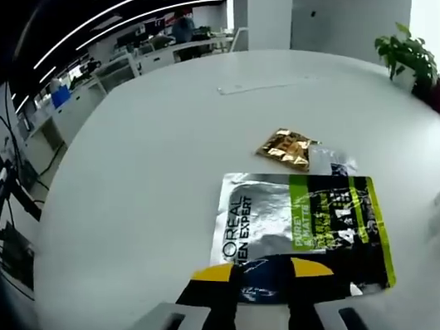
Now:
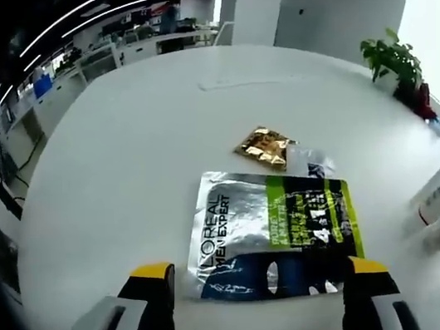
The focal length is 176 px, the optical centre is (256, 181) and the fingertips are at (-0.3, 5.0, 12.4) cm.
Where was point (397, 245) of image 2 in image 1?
[423, 245]
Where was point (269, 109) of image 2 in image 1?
[288, 111]
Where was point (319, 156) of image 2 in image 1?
[341, 156]
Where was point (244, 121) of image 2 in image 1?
[264, 123]
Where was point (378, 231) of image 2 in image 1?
[405, 230]
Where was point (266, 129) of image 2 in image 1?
[287, 130]
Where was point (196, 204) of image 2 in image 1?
[218, 205]
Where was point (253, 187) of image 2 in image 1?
[276, 187]
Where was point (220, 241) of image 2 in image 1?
[242, 242]
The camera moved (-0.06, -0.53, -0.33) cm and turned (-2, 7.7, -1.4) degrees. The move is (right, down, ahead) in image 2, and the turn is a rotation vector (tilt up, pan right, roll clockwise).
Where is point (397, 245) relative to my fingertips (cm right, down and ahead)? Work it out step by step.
Match in image 1: (423, 245)
Lens distortion: too large to triangulate
Depth ≈ 14.2 cm
Right of the camera ≈ 16.1 cm
Down from the camera ≈ 7.3 cm
Offset = (right, down, depth) - fingertips = (16.1, 7.3, 14.2) - (-0.3, 5.0, 12.4) = (16.4, 2.3, 1.8) cm
If I closed now, would that point be between the fingertips? no
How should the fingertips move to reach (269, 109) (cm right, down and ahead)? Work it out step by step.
Match in image 1: (288, 111)
Lens distortion: small
Corrected for the turn = (288, 111) rotated by (2, -7.7, 1.4) degrees = (266, 105)
Shift in y = 105 - 109 = -4 px, too small to triangulate
Depth ≈ 27.9 cm
Right of the camera ≈ 2.2 cm
Down from the camera ≈ -12.2 cm
Offset = (right, down, depth) - fingertips = (2.2, -12.2, 27.9) - (-0.3, 5.0, 12.4) = (2.5, -17.2, 15.5) cm
If I closed now, would that point be between the fingertips? no
